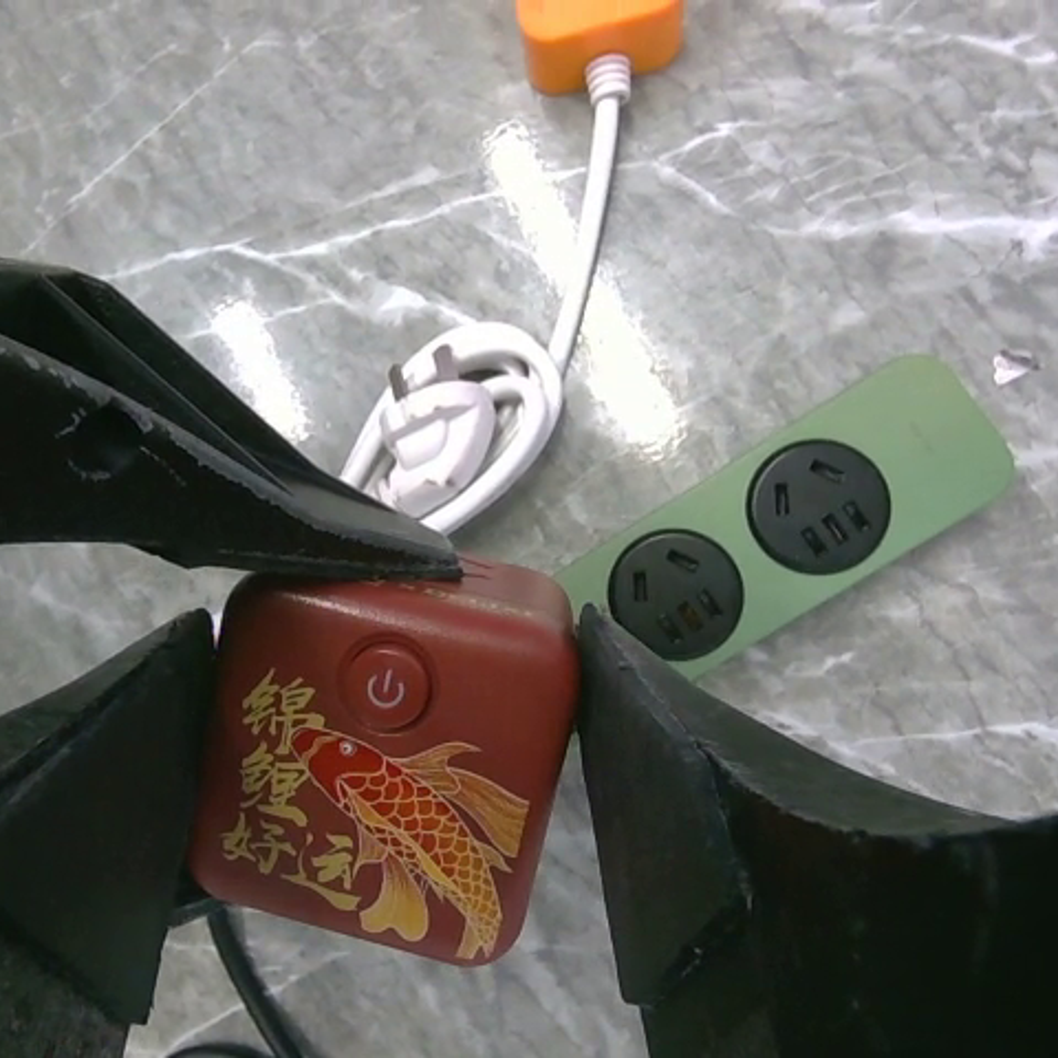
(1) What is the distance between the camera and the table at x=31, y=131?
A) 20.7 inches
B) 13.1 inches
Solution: B
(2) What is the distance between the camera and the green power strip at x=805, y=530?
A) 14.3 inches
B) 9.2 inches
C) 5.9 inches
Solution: B
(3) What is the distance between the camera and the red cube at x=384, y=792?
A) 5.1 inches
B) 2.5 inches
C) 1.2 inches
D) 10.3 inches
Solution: A
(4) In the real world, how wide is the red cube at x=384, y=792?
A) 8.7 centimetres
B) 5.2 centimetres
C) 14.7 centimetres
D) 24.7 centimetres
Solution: B
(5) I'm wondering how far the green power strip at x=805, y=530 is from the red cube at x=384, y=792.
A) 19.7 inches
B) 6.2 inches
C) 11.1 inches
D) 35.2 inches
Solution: B
